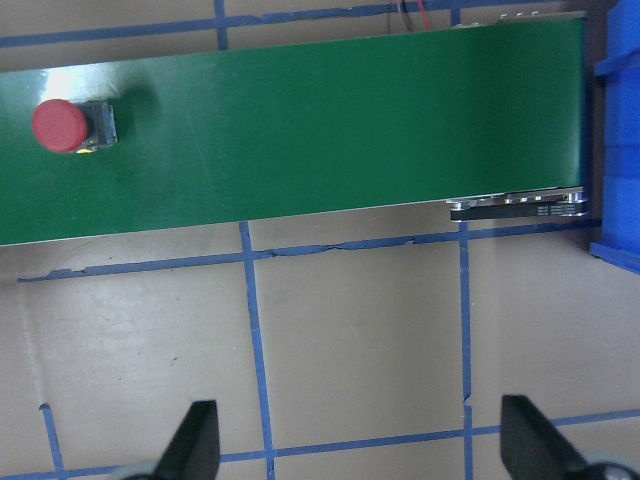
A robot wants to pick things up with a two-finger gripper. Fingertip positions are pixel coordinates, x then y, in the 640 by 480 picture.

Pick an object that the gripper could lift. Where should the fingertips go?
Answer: [[75, 92], [86, 163]]

